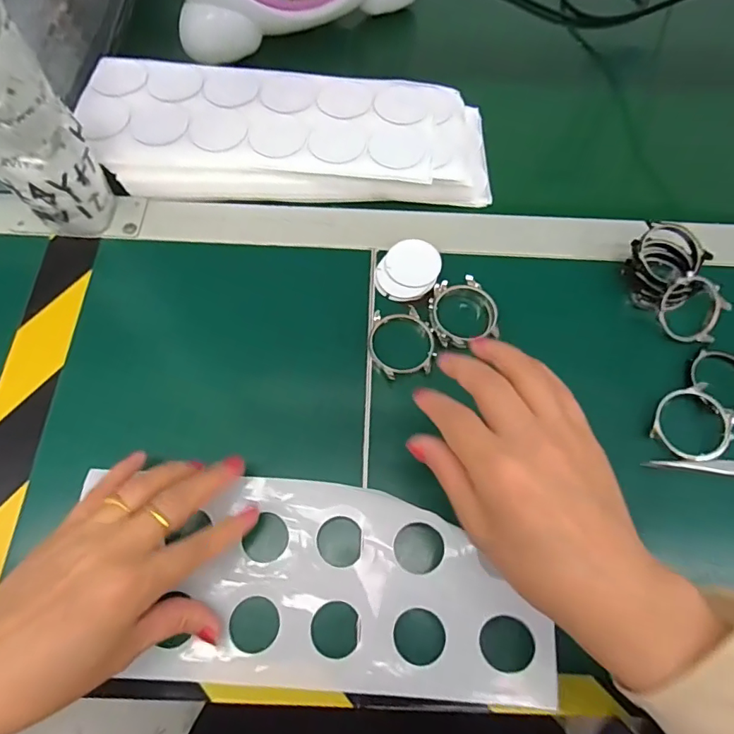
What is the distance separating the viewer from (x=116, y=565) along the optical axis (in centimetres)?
22.6

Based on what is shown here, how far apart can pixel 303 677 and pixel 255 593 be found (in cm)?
5.1

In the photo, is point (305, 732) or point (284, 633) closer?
point (284, 633)

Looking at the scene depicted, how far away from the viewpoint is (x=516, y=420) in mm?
232

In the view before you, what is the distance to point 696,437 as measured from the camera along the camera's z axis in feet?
1.063

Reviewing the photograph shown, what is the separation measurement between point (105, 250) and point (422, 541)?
0.315 m

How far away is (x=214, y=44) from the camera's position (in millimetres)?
454

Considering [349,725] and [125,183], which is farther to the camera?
[349,725]

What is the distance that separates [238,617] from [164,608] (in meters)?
0.043

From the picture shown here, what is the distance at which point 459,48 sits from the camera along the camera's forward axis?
538 millimetres

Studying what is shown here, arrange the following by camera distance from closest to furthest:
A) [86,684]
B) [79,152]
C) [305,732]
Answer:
[86,684] → [79,152] → [305,732]

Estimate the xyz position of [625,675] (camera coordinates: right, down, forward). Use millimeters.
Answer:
(105, 125, 200)

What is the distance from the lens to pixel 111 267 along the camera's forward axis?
1.261 ft

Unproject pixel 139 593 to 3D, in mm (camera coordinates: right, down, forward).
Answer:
(-105, 105, 227)

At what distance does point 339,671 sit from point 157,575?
11.3cm

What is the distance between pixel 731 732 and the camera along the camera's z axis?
0.185m

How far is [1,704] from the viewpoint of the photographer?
0.200m

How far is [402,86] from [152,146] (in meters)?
0.209

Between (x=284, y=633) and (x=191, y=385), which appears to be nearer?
(x=284, y=633)

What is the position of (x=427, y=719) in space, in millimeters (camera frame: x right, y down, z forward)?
(53, 309, 430)

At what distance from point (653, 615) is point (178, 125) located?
0.428 m

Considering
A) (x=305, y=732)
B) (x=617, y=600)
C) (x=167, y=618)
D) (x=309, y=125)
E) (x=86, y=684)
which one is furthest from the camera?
(x=305, y=732)

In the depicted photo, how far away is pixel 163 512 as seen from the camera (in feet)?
0.838
